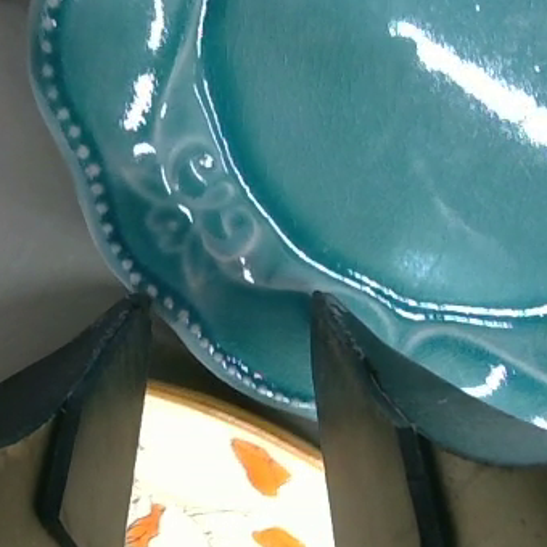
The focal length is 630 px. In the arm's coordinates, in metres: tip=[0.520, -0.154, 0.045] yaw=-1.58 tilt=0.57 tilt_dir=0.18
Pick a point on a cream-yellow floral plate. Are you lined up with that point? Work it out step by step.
Cream-yellow floral plate: at (227, 533)
Going straight down, the gripper lands at: (227, 310)
Offset right in the picture ≈ -0.003 m
Offset up in the picture ≈ -0.081 m
Picture right, in the arm's axes = (cos(yaw), sin(yaw)) = (cos(-1.58), sin(-1.58)) = (-0.009, -1.000)
Picture up, in the arm's axes = (-sin(yaw), cos(yaw)) = (1.000, -0.009)
Move = offset right × picture right + offset up × picture up = -0.003 × (-0.009, -1.000) + (-0.081) × (1.000, -0.009) = (-0.081, 0.004) m
Goal = tip + move = (0.520, -0.154) + (-0.081, 0.004) = (0.439, -0.150) m
Distance to move = √((-0.081)² + 0.004²) = 0.081 m
Lined up (within 0.02 m)? 0.081 ≥ 0.02, so no
